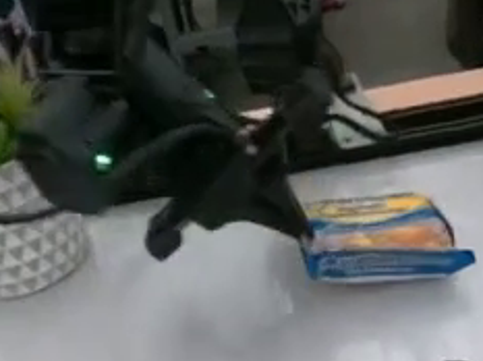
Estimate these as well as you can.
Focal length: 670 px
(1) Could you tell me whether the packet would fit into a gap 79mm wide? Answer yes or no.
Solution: No.
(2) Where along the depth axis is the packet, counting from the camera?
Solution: Maybe 507mm.
